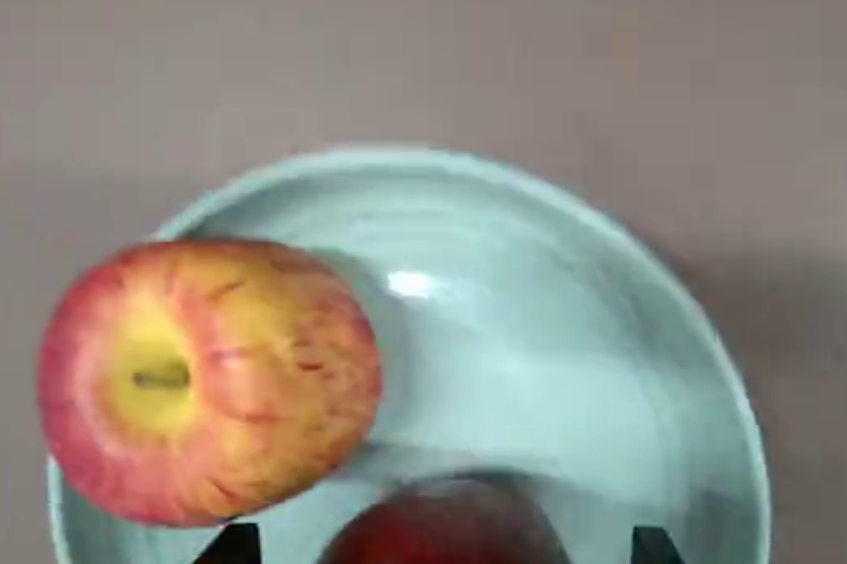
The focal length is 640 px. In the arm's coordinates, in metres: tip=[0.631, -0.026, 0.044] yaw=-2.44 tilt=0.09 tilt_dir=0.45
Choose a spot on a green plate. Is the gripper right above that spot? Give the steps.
Green plate: pixel (612, 371)
Where the gripper would land: (450, 535)
Error right in the picture ≈ 0.042 m
Error up in the picture ≈ 0.036 m
Picture right, in the arm's axes = (cos(yaw), sin(yaw)) = (cos(-2.44), sin(-2.44)) = (-0.764, -0.645)
Picture up, in the arm's axes = (-sin(yaw), cos(yaw)) = (0.645, -0.764)
Move = error right × picture right + error up × picture up = 0.042 × (-0.764, -0.645) + 0.036 × (0.645, -0.764) = (-0.009, -0.055) m
New position = tip + move = (0.631, -0.026) + (-0.009, -0.055) = (0.622, -0.081) m
Length of the move = √((-0.009)² + (-0.055)²) = 0.056 m
Lined up (within 0.02 m)? 0.056 ≥ 0.02, so no
